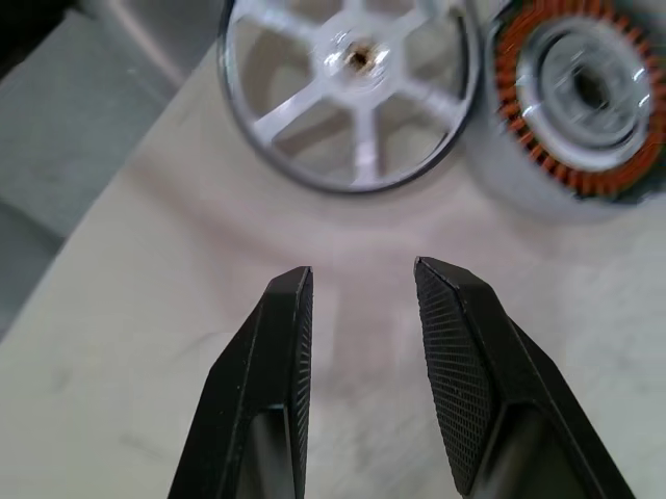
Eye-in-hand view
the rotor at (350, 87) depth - 15 cm
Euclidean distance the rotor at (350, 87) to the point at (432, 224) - 6 cm
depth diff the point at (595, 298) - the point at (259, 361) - 10 cm
